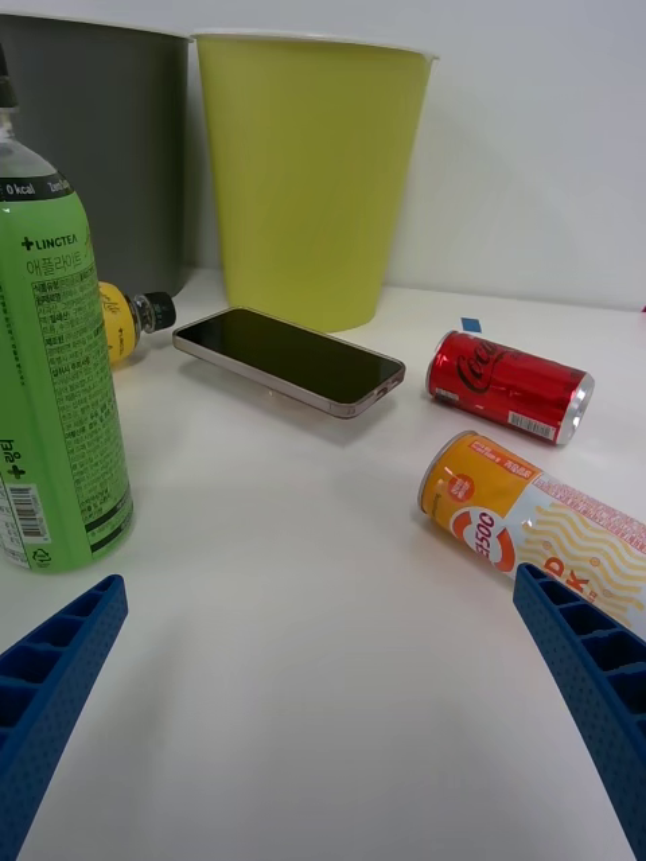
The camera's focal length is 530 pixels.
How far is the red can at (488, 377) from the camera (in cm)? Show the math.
True span ≈ 10.6 cm
Opposite edges: (435, 357), (583, 413)
Span in the image = sqrt((583 - 435)^2 + (413 - 357)^2) = 158 px
Depth = focal length * true span / span in the image = 530 * 10.6 / 158 = 35.6 cm
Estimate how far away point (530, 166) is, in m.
0.556
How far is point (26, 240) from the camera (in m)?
0.169
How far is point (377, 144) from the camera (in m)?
0.424
